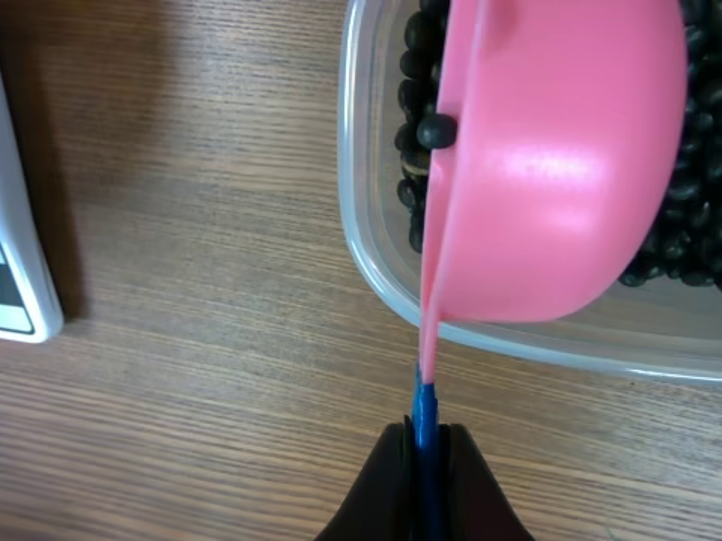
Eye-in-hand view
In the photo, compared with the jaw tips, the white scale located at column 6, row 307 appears higher.
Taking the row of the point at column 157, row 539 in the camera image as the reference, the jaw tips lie above it.
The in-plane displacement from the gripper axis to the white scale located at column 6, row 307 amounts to 20.7 cm to the left and 4.4 cm down.
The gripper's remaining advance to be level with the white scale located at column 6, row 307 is 13.4 cm.
